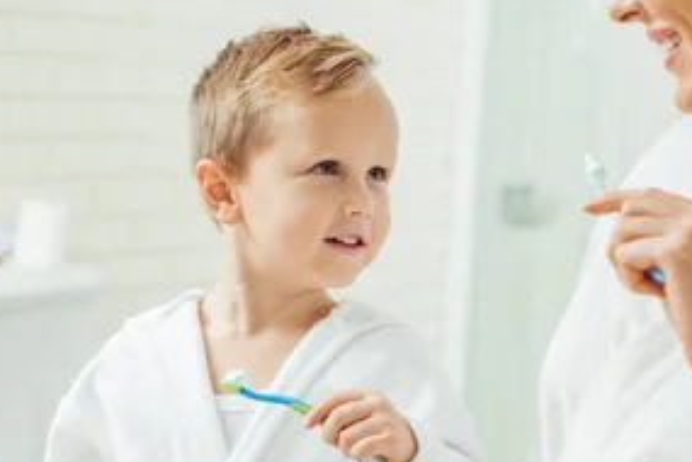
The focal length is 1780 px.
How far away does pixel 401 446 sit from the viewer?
3.98 ft

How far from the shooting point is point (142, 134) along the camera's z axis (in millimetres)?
2951

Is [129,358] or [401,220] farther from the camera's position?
[401,220]

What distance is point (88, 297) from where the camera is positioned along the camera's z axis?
8.64ft

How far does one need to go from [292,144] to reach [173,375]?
21cm

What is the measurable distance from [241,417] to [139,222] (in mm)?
1577

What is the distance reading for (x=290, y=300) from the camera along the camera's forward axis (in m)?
1.44

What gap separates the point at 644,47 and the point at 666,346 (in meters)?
1.97

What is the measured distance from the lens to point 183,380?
1416 mm

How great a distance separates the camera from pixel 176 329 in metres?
1.46

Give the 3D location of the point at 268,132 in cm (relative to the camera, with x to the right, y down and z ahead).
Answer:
(-6, -8, 141)

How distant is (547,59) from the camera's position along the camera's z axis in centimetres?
328

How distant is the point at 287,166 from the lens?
139 centimetres

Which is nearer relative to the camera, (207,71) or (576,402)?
(576,402)

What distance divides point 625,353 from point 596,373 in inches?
2.1

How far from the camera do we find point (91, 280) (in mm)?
2629

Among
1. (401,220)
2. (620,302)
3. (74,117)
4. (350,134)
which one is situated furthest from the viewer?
(401,220)

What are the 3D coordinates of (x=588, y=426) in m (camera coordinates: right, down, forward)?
(0.14, 0.12, 1.06)

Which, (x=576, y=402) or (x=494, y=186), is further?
(x=494, y=186)

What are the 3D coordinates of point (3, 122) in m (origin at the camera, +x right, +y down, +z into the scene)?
(-0.52, -0.17, 2.72)

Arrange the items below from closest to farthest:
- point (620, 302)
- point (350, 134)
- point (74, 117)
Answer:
point (620, 302), point (350, 134), point (74, 117)

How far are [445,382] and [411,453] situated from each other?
7.6 inches

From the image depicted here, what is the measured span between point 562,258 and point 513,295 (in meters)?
0.13
